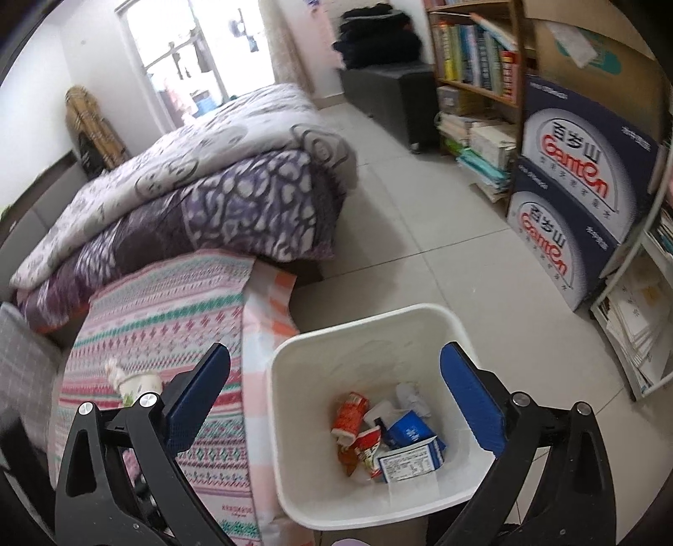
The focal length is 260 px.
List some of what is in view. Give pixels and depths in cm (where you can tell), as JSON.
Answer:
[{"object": "white bin", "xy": [295, 420], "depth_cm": 27.7}, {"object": "red wrapper", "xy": [351, 416], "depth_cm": 39.9}, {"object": "folded purple quilt", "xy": [202, 202], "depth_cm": 46.0}, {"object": "bookshelf", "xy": [475, 55]}, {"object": "blue carton", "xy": [415, 449], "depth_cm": 33.2}]

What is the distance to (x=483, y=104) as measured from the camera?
2.343 feet

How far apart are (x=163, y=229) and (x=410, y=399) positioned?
1.985 feet

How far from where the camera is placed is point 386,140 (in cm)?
121.5

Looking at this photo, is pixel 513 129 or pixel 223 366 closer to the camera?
pixel 223 366

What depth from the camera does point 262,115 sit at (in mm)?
591

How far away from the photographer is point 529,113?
1.317 feet

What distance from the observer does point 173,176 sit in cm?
48.5

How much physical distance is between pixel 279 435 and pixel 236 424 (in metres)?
0.052

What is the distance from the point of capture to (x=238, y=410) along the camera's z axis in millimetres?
249

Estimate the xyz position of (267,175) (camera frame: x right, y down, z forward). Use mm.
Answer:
(-130, -185, 448)

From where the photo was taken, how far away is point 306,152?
19.51 inches

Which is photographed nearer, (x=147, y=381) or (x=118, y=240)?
(x=147, y=381)

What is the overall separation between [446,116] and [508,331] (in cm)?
81.9

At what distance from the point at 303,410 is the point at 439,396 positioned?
22.5 cm

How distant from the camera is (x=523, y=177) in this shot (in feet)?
1.711

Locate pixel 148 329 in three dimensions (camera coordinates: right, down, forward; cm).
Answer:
(-32.3, 9.3, 35.2)

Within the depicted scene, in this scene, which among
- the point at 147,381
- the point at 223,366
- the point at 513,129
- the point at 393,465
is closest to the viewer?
the point at 223,366
